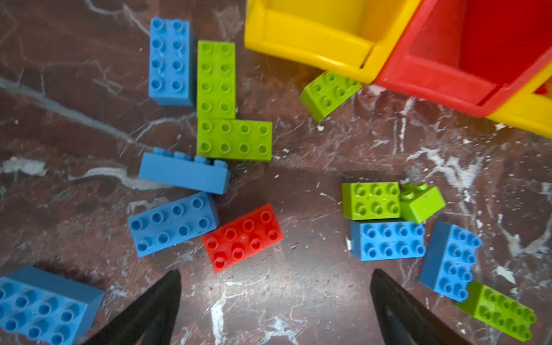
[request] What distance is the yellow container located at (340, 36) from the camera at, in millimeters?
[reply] 159 millimeters
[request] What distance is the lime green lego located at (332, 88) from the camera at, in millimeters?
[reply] 181 millimeters
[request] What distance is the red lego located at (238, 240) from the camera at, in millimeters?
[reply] 167 millimeters
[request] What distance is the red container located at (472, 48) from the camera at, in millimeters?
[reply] 206 millimeters
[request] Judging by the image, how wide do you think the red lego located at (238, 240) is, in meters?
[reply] 0.03 meters
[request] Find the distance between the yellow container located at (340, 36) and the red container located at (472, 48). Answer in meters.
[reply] 0.16 meters
